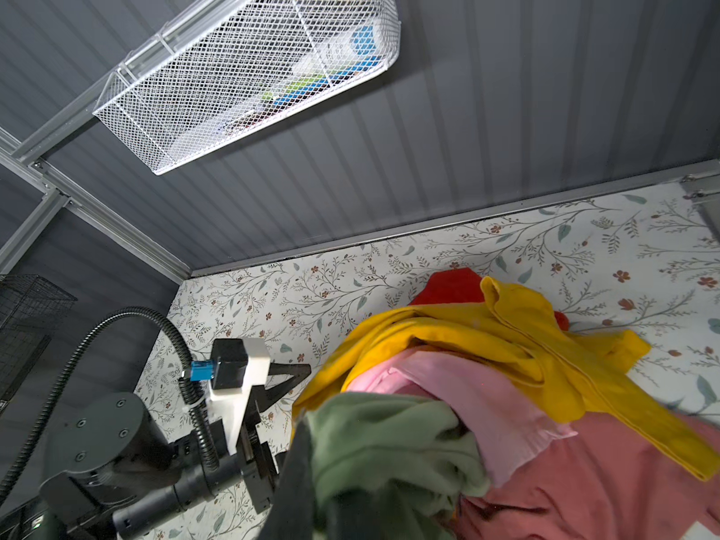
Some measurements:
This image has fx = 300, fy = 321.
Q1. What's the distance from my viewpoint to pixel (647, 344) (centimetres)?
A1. 40 cm.

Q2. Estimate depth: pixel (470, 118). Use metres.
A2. 0.48 m.

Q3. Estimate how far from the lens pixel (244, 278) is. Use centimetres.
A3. 78 cm.

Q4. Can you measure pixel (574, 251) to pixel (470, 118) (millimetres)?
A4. 244 mm.

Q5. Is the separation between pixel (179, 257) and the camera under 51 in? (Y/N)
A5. Y.

